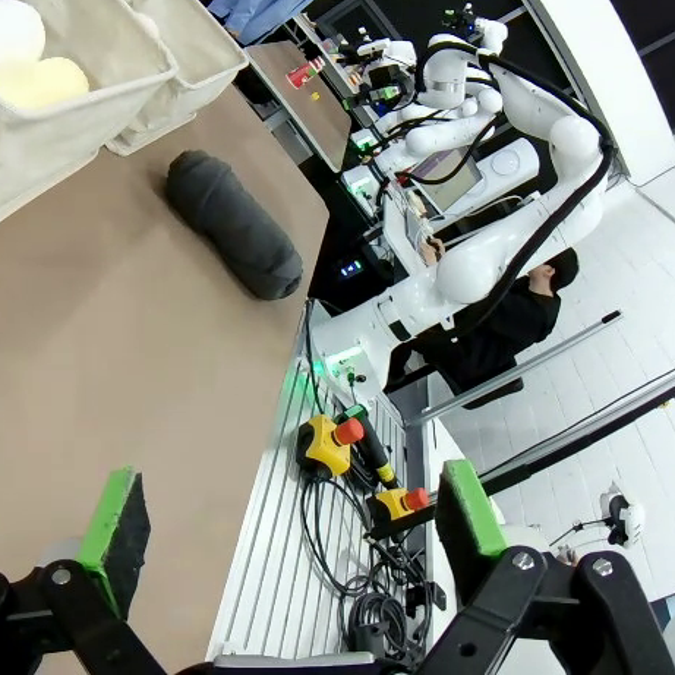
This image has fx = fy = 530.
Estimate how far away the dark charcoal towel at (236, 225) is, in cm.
64.0
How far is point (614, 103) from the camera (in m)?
3.309
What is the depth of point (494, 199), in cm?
444.2
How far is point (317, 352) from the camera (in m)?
1.062
